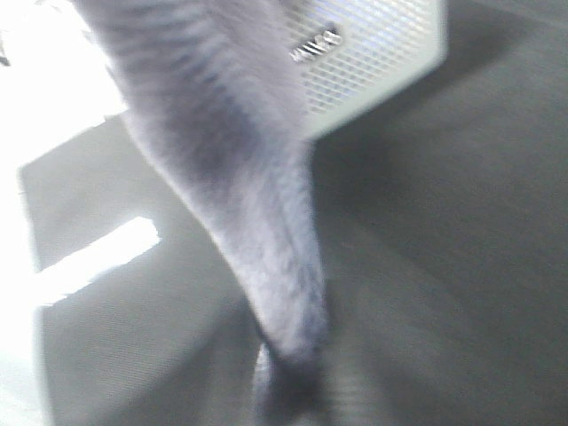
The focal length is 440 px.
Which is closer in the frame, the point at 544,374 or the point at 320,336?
the point at 320,336

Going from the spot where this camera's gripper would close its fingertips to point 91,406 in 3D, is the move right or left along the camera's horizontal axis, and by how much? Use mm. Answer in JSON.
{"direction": "left", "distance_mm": 144}

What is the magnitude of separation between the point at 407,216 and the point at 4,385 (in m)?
0.366

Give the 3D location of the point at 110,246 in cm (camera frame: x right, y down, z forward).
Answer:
(-18.0, 5.0, 46.2)

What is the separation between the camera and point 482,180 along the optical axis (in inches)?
14.78

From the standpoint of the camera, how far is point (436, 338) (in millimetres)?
293

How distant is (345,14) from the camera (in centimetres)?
38.1

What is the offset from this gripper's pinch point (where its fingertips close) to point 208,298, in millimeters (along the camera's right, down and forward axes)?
(-64, 54, 254)

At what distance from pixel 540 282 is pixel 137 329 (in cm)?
30.9

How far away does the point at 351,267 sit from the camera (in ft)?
1.157

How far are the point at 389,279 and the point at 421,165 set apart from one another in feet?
0.418

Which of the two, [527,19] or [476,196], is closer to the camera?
[476,196]

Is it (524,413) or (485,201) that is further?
(485,201)

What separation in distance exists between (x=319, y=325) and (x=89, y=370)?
1.076 ft

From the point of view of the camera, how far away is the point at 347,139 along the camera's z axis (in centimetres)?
46.8

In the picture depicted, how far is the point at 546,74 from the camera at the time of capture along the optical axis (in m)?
0.448

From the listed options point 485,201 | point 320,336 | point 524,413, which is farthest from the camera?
point 485,201

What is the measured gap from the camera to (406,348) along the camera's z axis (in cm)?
29.4

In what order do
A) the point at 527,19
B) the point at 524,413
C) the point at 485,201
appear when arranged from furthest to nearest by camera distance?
the point at 527,19
the point at 485,201
the point at 524,413

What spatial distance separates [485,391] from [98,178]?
48.1 cm

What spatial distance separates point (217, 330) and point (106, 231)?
0.432 metres

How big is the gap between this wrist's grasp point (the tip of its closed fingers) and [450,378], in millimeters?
200

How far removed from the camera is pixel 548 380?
0.257m

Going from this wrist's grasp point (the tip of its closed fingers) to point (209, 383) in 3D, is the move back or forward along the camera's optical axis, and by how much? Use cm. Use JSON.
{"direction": "back", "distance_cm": 4.8}

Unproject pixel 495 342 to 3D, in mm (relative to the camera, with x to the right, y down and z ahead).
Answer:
(132, 90, 281)

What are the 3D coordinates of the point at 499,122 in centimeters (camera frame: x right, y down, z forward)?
(20.1, -7.0, 42.0)

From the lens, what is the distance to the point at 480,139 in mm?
411
